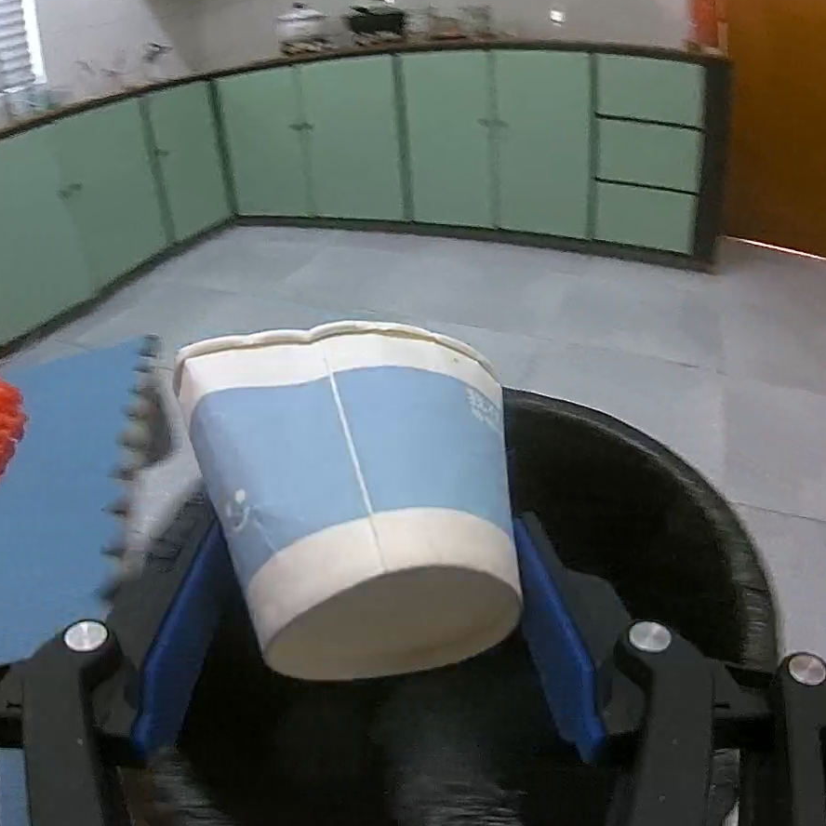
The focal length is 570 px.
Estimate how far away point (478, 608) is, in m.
0.09
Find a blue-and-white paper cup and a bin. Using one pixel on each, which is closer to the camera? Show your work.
Blue-and-white paper cup: pixel (358, 465), depth ≈ 9.5 cm
Bin: pixel (694, 523), depth ≈ 27.7 cm
Comparison: 9.5 < 27.7
Closer: blue-and-white paper cup
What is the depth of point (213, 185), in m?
2.44
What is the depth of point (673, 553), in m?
0.29
